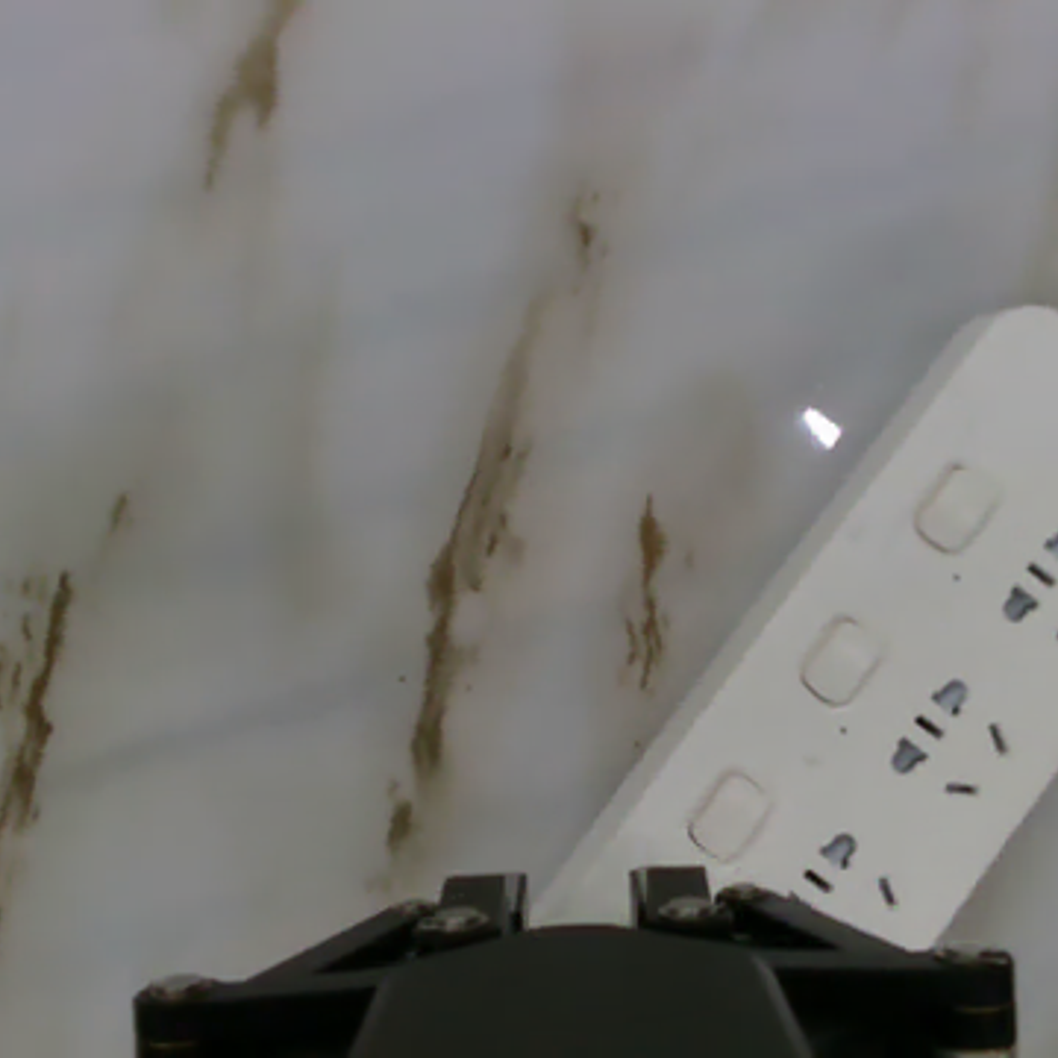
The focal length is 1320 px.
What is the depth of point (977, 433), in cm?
29.3
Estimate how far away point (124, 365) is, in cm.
30.2
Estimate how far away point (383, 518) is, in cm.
30.9
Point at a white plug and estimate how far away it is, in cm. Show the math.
Position in the image: (938, 645)
Opposite edges: (766, 592), (1042, 793)
Apparent size = √((1042 - 766)² + (793 - 592)²) = 341 px
Real size ≈ 7.6 cm
Depth = focal length · real size / apparent size = 1320 · 7.6 / 341 = 29.4 cm
